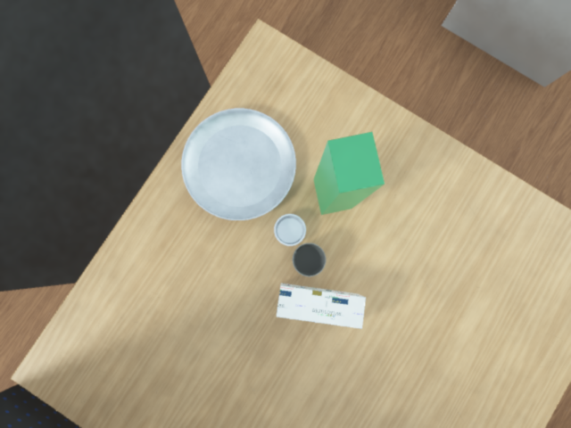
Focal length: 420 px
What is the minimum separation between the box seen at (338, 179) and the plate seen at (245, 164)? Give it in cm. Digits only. 3.4
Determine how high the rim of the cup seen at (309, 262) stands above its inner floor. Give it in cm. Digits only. 4.4
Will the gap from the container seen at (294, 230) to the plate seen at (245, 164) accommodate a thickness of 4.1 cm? Nope.
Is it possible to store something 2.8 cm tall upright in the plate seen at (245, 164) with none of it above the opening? Nope.
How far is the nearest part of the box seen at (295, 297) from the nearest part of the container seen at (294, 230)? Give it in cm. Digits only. 6.5
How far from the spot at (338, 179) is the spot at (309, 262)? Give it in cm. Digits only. 26.7
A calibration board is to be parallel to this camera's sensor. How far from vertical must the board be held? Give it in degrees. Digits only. 84
